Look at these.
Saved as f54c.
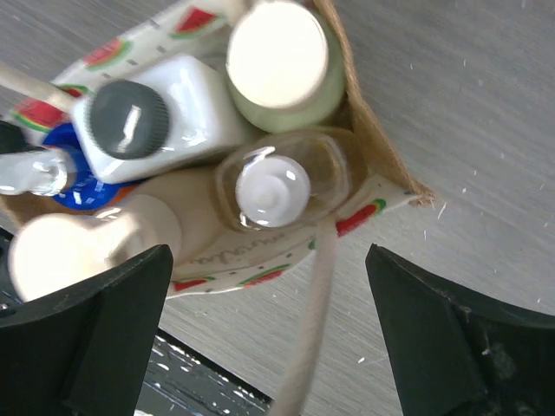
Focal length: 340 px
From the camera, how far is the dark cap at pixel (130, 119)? 0.149m
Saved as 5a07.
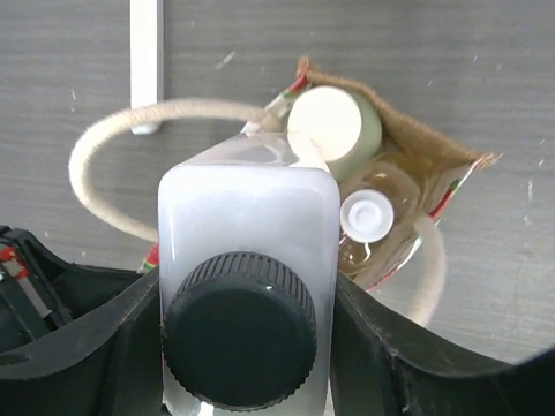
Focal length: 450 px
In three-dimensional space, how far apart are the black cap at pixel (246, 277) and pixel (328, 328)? 0.034m
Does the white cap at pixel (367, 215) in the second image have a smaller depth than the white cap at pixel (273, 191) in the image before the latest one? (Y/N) N
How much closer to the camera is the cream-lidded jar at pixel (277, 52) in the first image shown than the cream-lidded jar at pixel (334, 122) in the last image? 0.132m
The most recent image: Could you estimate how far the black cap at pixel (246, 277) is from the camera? 0.097m
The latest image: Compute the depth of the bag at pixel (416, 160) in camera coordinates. 0.302m
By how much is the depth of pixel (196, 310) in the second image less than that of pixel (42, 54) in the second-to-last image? 0.241m
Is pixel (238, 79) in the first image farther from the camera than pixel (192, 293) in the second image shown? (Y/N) Y
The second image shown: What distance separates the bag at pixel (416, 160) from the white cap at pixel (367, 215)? 0.076m
